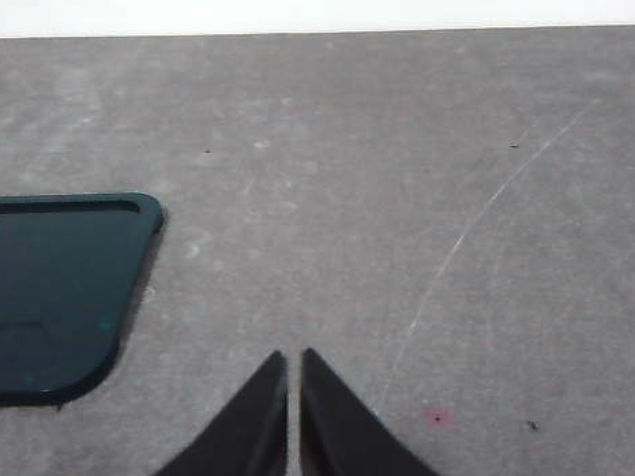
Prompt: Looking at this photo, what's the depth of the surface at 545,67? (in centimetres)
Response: 58.8

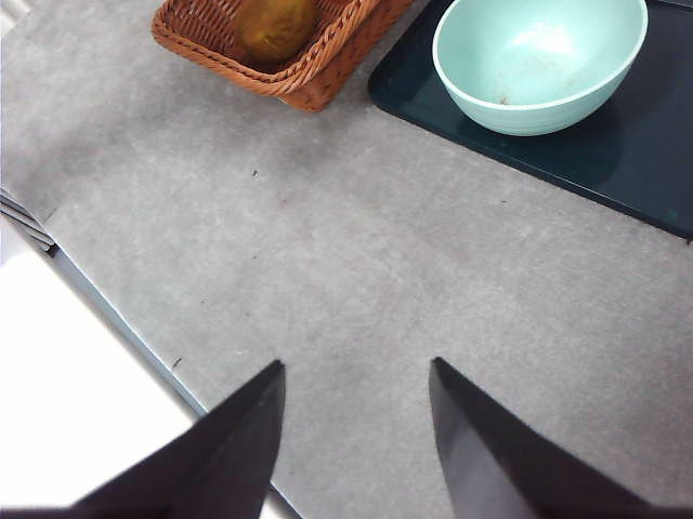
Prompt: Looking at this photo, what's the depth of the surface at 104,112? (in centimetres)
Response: 49.6

